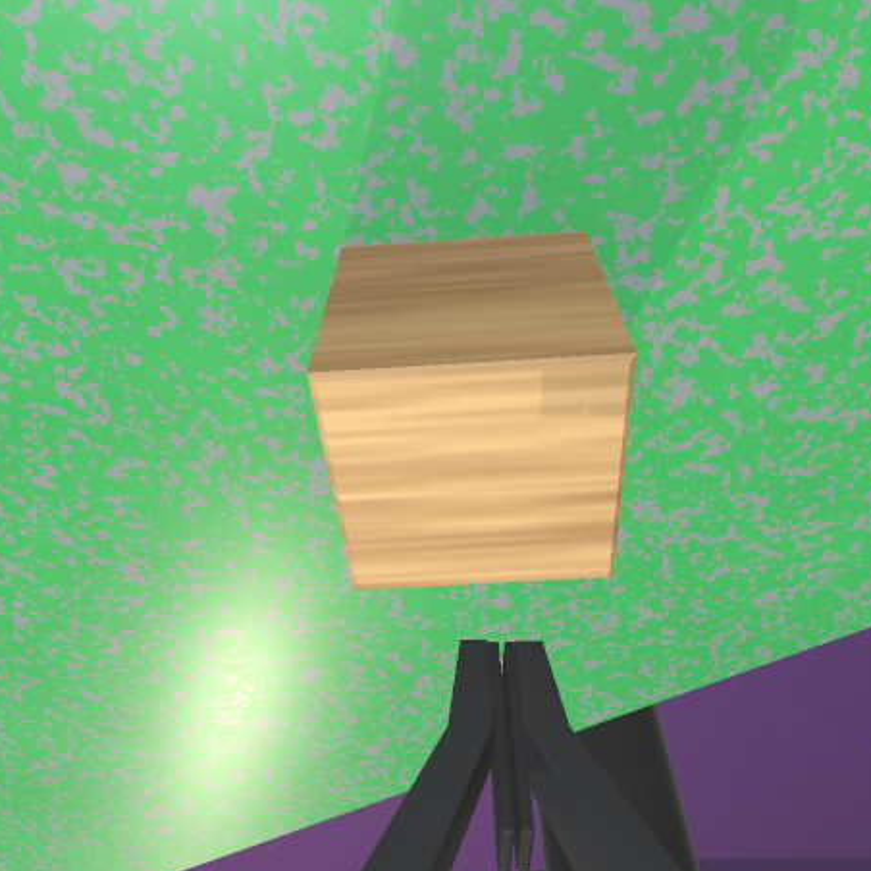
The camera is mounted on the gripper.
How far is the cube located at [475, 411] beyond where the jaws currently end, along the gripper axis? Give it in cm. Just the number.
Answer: 1.8
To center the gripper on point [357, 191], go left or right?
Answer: left
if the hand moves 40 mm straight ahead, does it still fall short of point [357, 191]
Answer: Yes
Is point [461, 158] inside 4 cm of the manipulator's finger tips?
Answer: No
